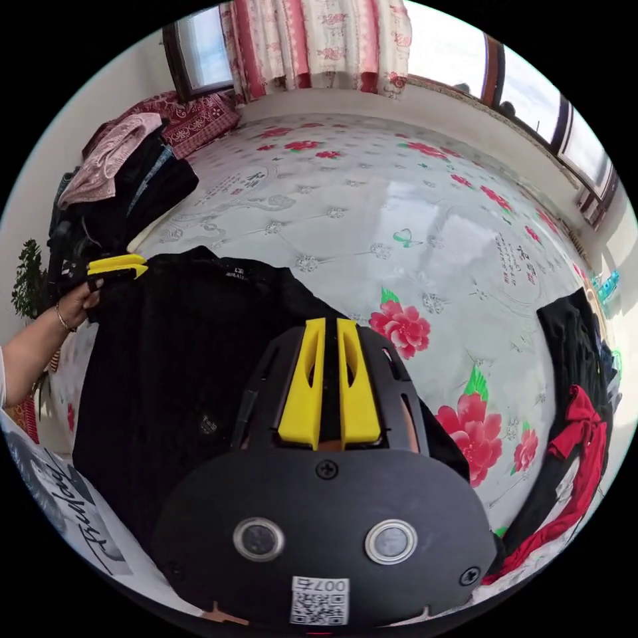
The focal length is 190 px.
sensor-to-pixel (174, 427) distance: 24.4 cm
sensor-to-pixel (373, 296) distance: 33.2 cm
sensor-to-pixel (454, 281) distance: 34.0 cm
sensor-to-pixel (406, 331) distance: 30.2 cm
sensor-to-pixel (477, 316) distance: 30.7 cm
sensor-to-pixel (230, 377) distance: 27.9 cm
